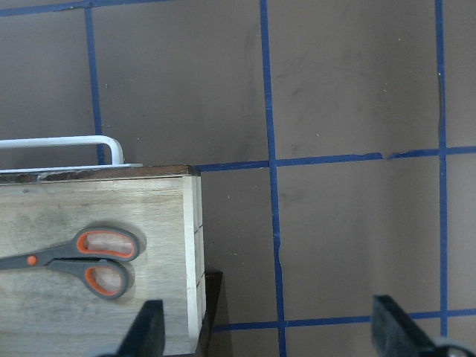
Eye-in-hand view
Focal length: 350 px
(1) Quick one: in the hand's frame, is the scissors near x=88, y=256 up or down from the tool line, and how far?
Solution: down 4.9 cm
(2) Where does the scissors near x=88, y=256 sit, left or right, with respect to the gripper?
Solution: left
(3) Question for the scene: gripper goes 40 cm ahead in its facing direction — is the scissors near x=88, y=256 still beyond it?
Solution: no
